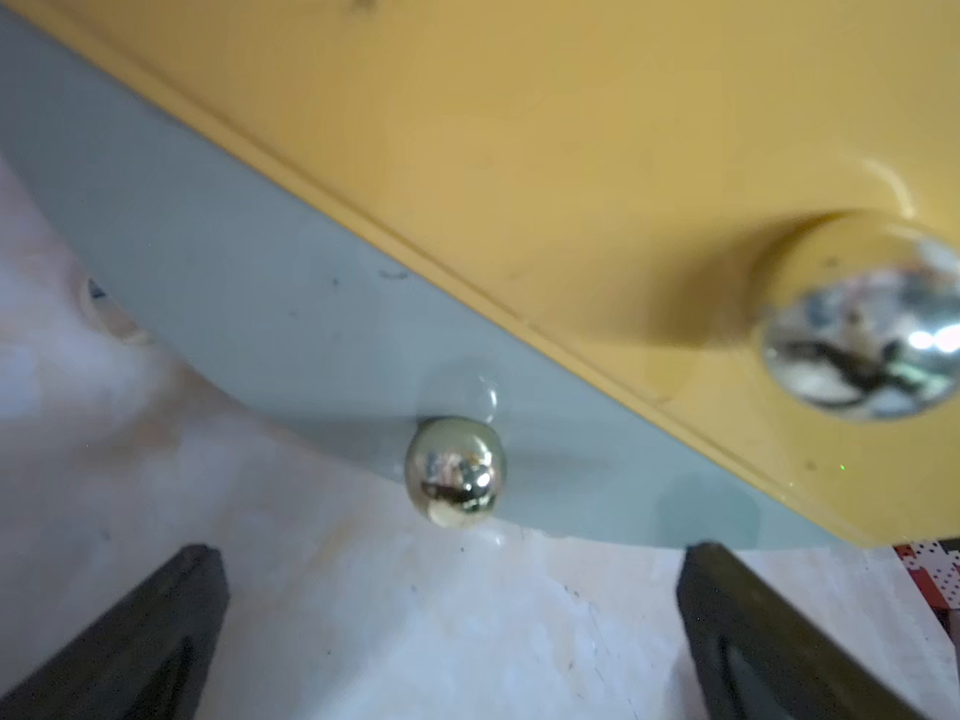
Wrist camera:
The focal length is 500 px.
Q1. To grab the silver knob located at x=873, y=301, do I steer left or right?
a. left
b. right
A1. b

